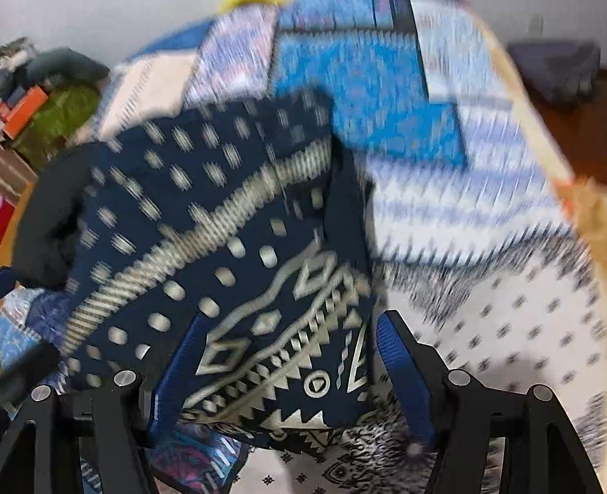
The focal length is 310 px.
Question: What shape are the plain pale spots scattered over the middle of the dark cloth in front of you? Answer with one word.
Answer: Round

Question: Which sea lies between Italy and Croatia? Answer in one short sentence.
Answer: The Adriatic Sea lies between Italy and Croatia.

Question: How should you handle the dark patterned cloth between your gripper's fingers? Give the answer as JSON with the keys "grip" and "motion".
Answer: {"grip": "pinch a fold gently but firmly", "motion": "lift slowly so the cloth underneath isn't dragged along"}

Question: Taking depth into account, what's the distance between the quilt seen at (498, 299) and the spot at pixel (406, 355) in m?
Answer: 0.114

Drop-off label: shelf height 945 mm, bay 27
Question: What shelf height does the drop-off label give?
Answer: The label gives a shelf height of 945 mm.

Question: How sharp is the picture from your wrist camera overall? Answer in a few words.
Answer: Somewhat blurry and soft.

